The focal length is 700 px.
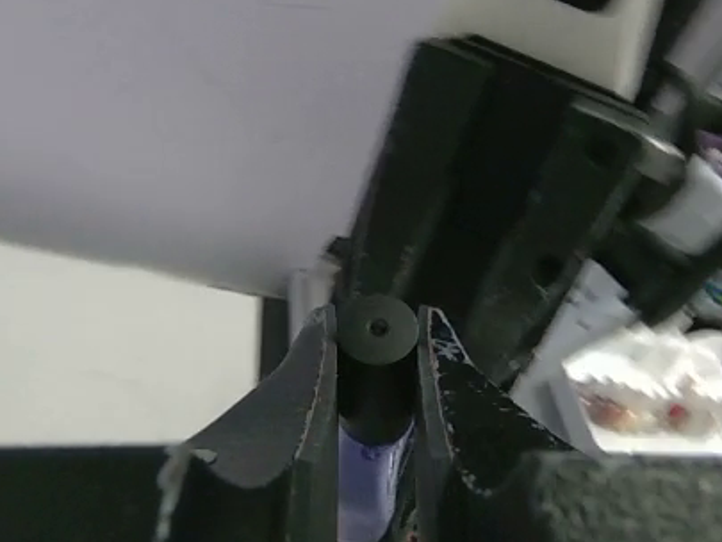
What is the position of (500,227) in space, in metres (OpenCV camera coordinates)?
(0.036, -0.011, 0.179)

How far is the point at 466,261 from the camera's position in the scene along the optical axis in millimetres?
184

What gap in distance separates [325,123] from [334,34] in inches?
3.79

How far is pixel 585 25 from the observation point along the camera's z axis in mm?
181

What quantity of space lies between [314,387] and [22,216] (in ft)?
2.368

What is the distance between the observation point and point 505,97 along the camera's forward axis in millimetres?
182

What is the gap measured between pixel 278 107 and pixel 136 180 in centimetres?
16.9

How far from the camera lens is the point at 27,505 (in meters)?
0.034

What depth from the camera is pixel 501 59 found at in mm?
178

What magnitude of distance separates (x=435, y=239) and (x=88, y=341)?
20.90 inches

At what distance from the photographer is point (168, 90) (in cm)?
65.5

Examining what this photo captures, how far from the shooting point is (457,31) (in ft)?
0.628

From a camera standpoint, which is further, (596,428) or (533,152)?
(596,428)

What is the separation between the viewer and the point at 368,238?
185 mm

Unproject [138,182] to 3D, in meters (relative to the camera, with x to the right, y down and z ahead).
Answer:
(-0.227, -0.091, 0.722)

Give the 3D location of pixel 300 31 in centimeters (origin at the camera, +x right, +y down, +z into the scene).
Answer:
(-5.5, -21.7, 62.8)

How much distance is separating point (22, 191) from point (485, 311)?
2.153ft

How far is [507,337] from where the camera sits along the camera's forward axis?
0.184 meters

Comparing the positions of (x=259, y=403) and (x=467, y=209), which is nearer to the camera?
(x=259, y=403)

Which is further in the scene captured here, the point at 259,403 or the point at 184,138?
the point at 184,138

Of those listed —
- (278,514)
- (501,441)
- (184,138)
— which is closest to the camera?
(278,514)

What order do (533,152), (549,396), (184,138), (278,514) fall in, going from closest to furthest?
(278,514) → (533,152) → (184,138) → (549,396)

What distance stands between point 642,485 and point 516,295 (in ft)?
0.487
